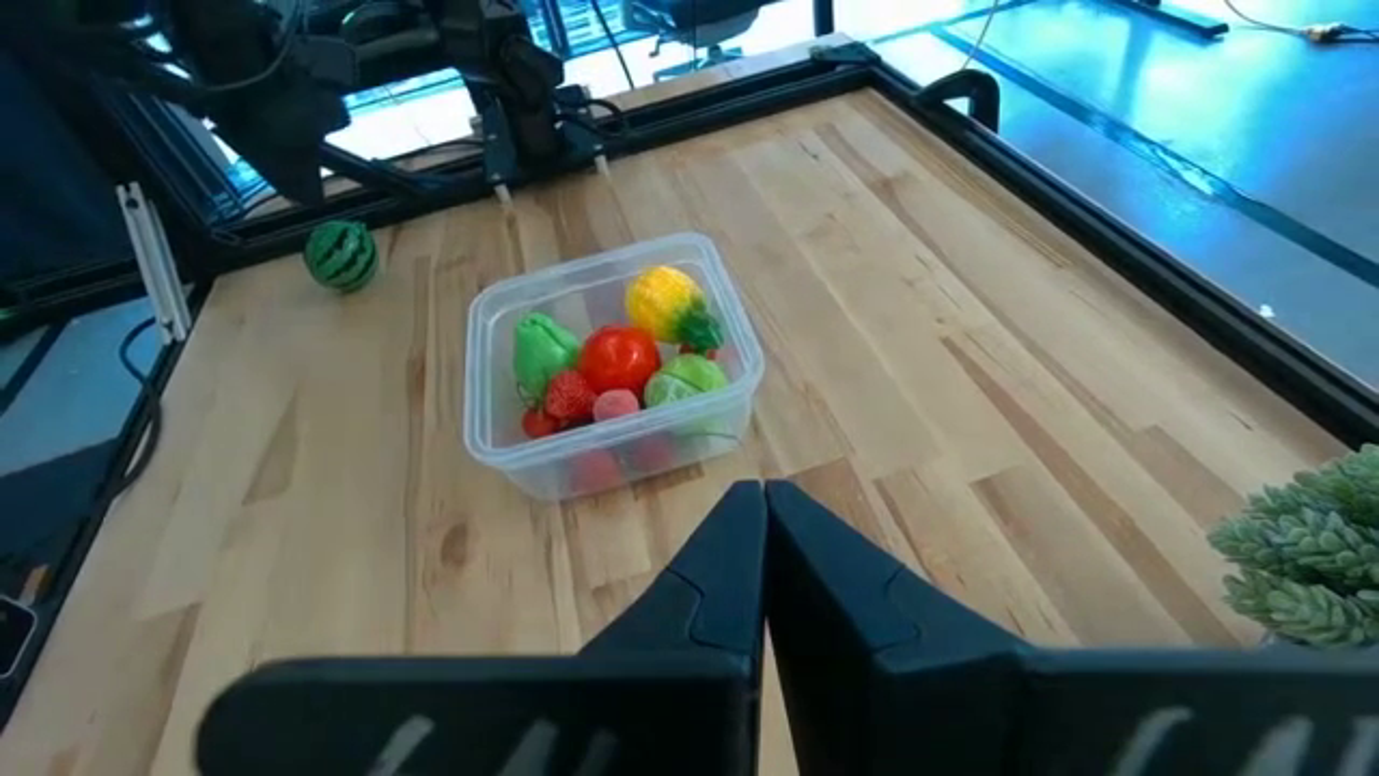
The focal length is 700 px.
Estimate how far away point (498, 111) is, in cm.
72.0
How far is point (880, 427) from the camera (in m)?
0.418
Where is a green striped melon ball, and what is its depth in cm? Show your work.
Position in the image: (341, 251)
Endpoints: (341, 220), (341, 292)
Span in the image = 292 - 220 = 72 px
True span: about 6.2 cm
Distance from the camera = focal length * true span / span in the image = 700 * 6.2 / 72 = 60.3 cm
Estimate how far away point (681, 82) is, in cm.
83.2
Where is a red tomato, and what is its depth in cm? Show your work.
Position in the image: (619, 356)
Endpoints: (578, 358), (660, 362)
Span in the image = sqrt((660 - 578)^2 + (362 - 358)^2) = 82 px
True span: about 5.1 cm
Distance from the camera = focal length * true span / span in the image = 700 * 5.1 / 82 = 43.5 cm
